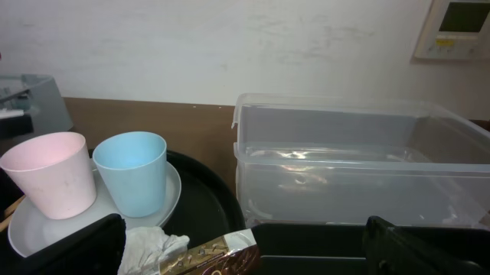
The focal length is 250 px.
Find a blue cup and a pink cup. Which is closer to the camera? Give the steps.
Blue cup: pixel (130, 155), depth ≈ 31.0 cm
Pink cup: pixel (63, 171), depth ≈ 25.8 cm
Depths: 25.8 < 31.0
Answer: pink cup
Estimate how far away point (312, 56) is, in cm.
55.7
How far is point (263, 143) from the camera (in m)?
0.445
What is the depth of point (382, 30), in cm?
52.2
